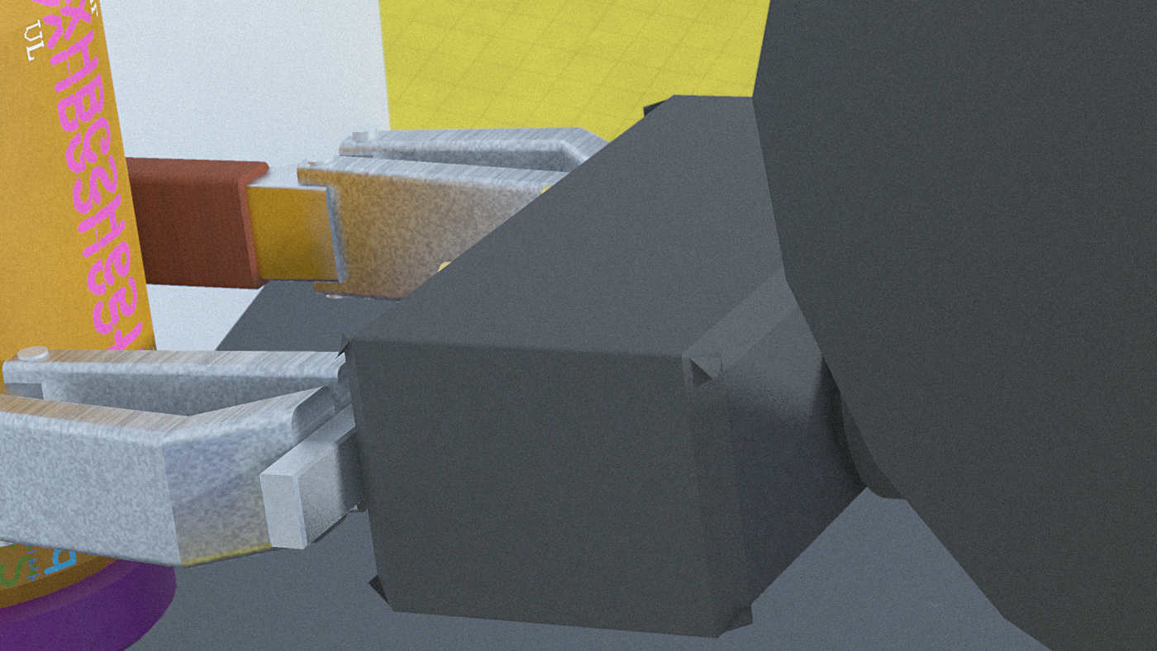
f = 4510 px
Need the farther of pixel column 9, row 231 and pixel column 1007, row 601 from the camera.
Pixel column 9, row 231.

camera to pixel column 1119, row 558 distance pls
16.3 inches.

Would you say pixel column 1144, row 487 is behind pixel column 703, row 333, depth-wise, from the camera's view? (yes/no)
No.

Please tell me the depth of pixel column 663, row 330 as seen from the camera.
23.9 inches.

Depth reading at pixel column 6, row 137?
26.9 inches.

